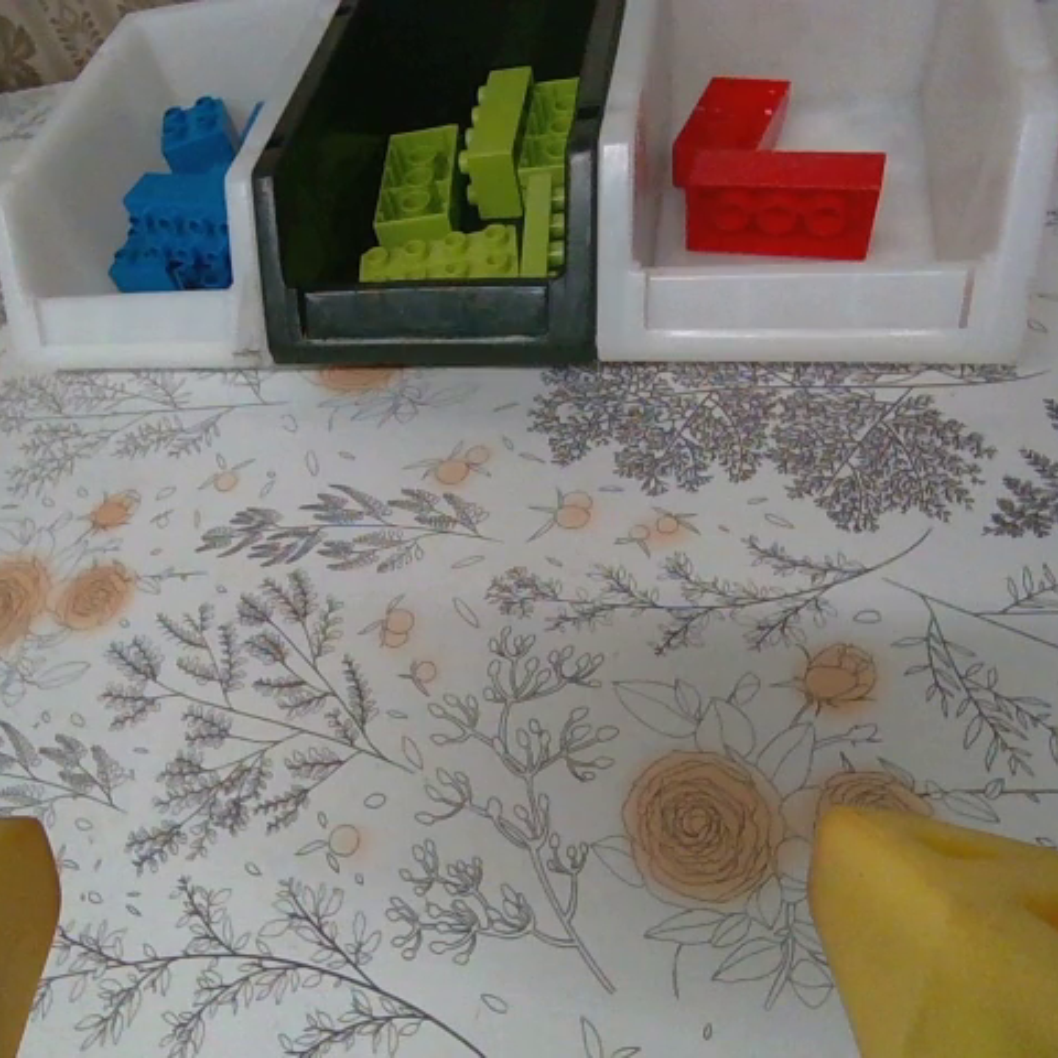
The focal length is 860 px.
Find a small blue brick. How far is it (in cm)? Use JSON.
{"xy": [199, 133], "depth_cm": 40.2}
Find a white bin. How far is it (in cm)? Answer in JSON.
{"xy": [942, 87], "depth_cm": 30.8}
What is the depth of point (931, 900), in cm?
7.3
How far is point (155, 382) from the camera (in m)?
0.376
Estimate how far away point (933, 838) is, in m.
0.080
